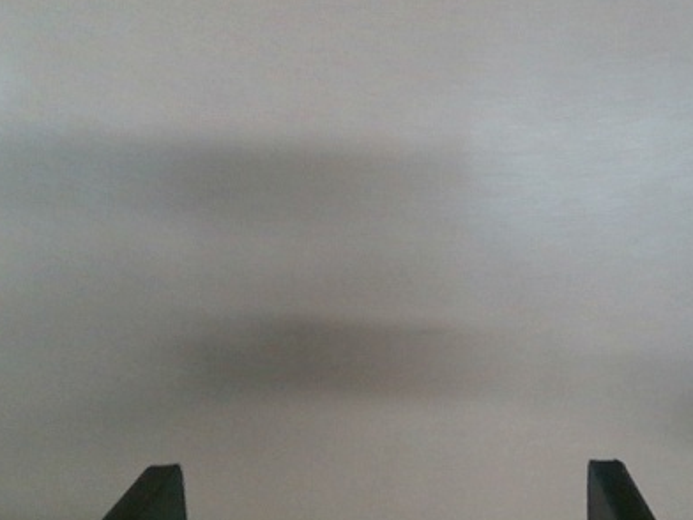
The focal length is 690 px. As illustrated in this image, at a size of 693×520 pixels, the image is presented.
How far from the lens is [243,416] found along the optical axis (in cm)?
31.4

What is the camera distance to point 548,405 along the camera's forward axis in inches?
11.69

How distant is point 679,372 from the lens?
288 mm

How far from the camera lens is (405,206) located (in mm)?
294

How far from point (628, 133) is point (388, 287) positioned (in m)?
0.12

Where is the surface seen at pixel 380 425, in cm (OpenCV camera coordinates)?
(1.6, 7.3, 30.7)

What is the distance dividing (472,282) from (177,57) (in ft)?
0.52

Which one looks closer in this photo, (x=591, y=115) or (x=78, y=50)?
(x=591, y=115)

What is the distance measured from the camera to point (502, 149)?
28.6 centimetres

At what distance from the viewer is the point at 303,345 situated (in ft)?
1.01

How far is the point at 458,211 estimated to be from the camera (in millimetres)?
291

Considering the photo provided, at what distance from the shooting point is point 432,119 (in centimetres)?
28.8

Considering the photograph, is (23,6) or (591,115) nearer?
(591,115)

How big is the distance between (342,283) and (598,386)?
12.1cm

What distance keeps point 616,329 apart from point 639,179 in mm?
66

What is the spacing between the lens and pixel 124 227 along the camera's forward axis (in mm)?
310

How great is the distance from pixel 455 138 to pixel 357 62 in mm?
52

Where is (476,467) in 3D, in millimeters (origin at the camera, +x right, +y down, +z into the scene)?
(58, 92, 304)

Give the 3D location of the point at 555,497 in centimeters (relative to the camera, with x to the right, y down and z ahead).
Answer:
(9.4, 10.6, 30.1)

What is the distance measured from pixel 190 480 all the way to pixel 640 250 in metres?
0.22
